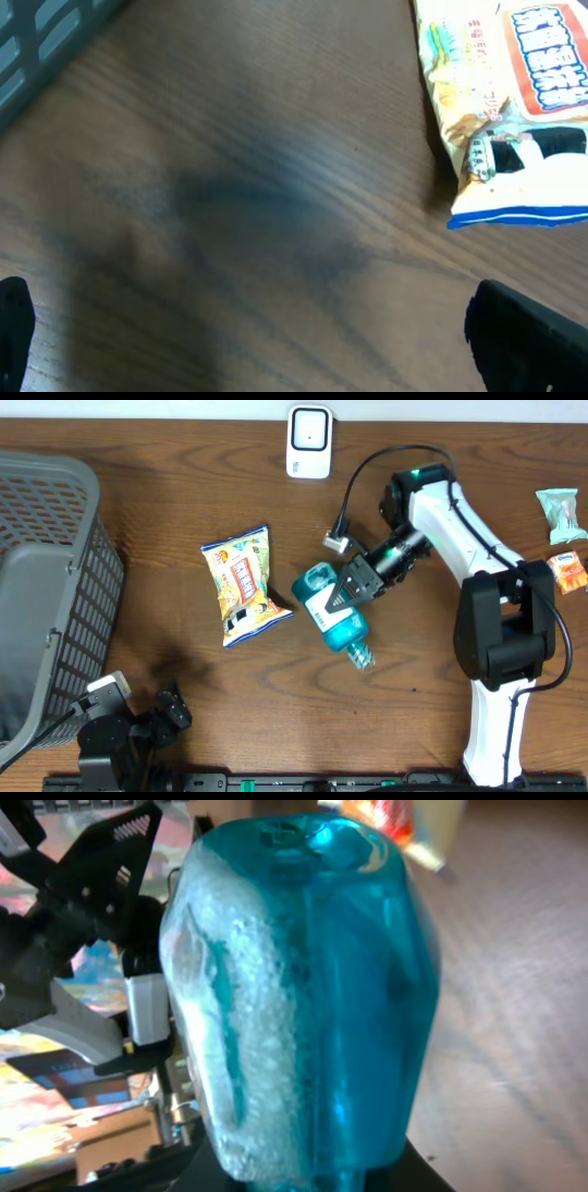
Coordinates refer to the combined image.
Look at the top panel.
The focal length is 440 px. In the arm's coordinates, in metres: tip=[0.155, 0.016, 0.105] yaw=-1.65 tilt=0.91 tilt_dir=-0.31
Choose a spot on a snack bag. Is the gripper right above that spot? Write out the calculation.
Snack bag: pixel (540, 84)
Where the gripper would land: (180, 324)
Error right in the picture ≈ 0.188 m
Error up in the picture ≈ 0.129 m
Picture right, in the arm's axes = (cos(yaw), sin(yaw)) = (cos(-1.65), sin(-1.65)) = (-0.079, -0.997)
Picture up, in the arm's axes = (-sin(yaw), cos(yaw)) = (0.997, -0.079)
Move = error right × picture right + error up × picture up = 0.188 × (-0.079, -0.997) + 0.129 × (0.997, -0.079) = (0.114, -0.198) m
Goal = tip + move = (0.155, 0.016) + (0.114, -0.198) = (0.269, -0.182) m
Length of the move = √(0.114² + (-0.198)²) = 0.228 m
Lined up (within 0.02 m)? 0.228 ≥ 0.02, so no
